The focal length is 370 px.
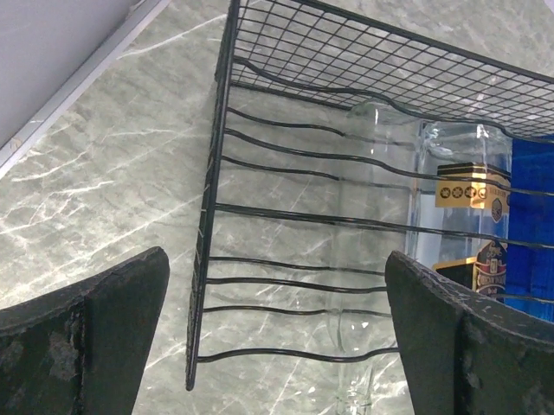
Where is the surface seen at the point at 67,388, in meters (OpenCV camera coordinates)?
(-0.045, 0.039, 0.081)

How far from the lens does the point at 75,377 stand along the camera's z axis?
85 millimetres

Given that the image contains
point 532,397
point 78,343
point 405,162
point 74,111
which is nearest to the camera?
point 532,397

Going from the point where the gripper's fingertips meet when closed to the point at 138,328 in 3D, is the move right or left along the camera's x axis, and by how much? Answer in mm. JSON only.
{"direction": "left", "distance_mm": 43}

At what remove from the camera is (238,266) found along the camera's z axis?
32.7cm

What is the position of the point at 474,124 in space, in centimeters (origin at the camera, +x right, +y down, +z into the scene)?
(18.7, -7.9, 34.5)

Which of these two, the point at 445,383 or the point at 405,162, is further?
the point at 405,162

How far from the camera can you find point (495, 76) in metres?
0.396

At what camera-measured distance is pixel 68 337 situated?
0.082 m

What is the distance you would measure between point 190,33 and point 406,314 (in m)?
0.294

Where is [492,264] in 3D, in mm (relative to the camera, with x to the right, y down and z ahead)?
(188, 50, 318)

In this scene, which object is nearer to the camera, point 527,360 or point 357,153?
point 527,360

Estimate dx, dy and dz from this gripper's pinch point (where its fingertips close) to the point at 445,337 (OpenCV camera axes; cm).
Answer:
(4.2, 1.4, -6.0)

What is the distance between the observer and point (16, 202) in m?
0.287

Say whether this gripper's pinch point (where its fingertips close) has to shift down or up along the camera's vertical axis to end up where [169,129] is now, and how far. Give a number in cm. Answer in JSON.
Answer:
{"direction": "up", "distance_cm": 8.4}

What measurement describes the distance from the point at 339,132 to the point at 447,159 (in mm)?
106

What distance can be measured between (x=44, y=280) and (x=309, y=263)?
0.215 metres

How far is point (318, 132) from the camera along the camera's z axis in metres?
0.346

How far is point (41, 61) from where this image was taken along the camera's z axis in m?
0.271

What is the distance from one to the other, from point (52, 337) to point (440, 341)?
8.9 centimetres

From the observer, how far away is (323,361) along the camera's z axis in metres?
0.346

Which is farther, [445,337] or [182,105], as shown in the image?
[182,105]

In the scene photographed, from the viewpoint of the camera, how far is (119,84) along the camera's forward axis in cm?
30.5

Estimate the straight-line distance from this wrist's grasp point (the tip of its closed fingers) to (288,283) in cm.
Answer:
19.6

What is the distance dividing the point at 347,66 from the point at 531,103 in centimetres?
22.6

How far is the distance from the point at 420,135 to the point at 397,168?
0.043m

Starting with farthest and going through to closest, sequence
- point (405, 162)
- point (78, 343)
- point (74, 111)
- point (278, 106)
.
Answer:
point (405, 162) > point (278, 106) > point (74, 111) > point (78, 343)
